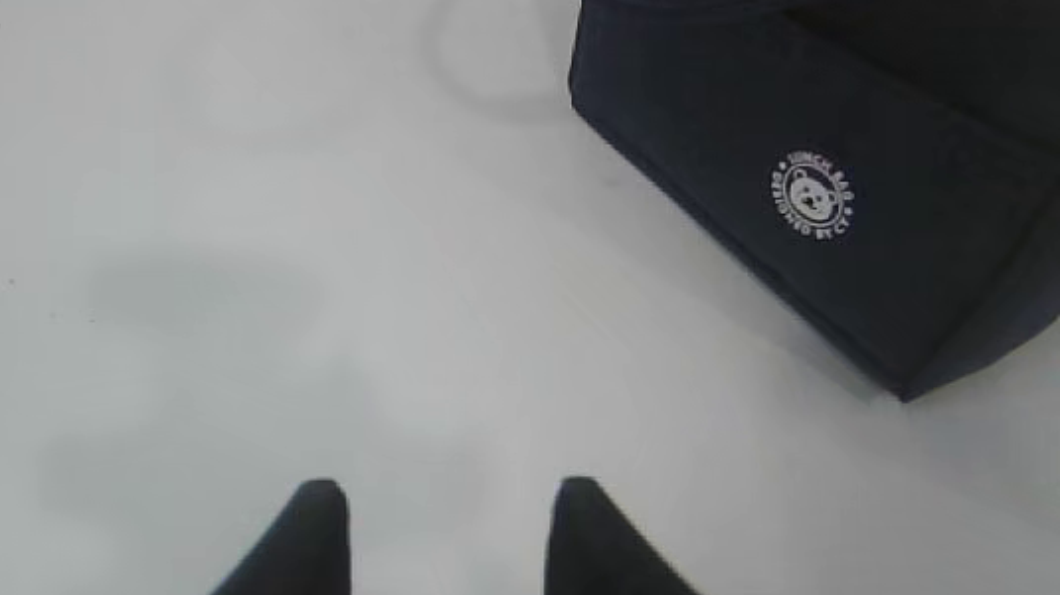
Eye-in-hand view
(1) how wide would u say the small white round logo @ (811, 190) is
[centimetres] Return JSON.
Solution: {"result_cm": 3.4}
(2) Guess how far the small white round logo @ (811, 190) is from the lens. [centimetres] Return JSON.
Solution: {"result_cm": 35.3}
